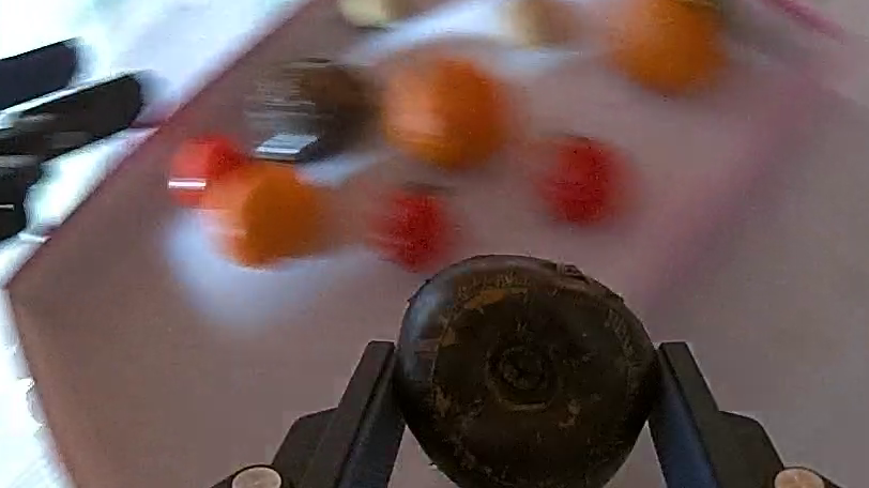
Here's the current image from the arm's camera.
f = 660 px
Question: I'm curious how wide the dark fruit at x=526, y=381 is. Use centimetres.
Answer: 4.5

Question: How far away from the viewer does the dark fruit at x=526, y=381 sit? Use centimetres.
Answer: 10.2

